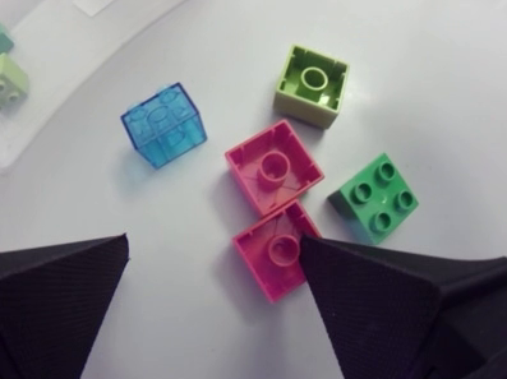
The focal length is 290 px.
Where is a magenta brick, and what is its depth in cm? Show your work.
Position in the image: (266, 244)
Endpoints: (251, 271), (316, 230)
Size in the image = sqrt((316 - 251)^2 + (271 - 230)^2) = 77 px
True size: about 3.4 cm
Depth = focal length * true size / size in the image = 290 * 3.4 / 77 = 12.8 cm
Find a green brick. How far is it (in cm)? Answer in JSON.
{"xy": [373, 200], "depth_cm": 11.5}
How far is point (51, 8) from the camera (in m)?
0.198
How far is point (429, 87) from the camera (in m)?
0.145
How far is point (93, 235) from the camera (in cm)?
14.3
